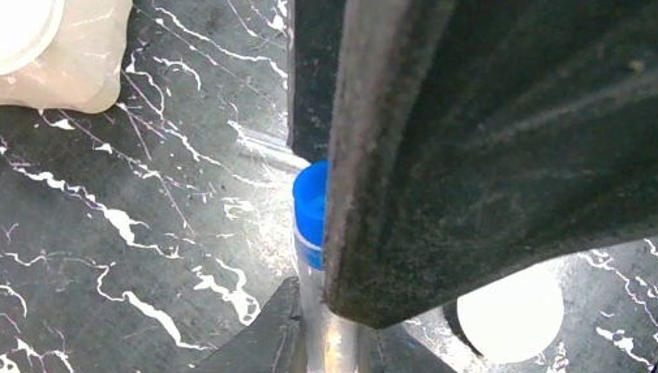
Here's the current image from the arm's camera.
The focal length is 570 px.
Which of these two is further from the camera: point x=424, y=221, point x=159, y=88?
point x=159, y=88
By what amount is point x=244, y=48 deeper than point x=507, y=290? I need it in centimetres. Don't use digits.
six centimetres
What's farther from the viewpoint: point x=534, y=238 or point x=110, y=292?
point x=110, y=292
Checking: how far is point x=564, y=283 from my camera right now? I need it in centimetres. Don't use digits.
thirty-seven centimetres
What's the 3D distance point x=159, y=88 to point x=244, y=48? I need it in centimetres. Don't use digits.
six centimetres
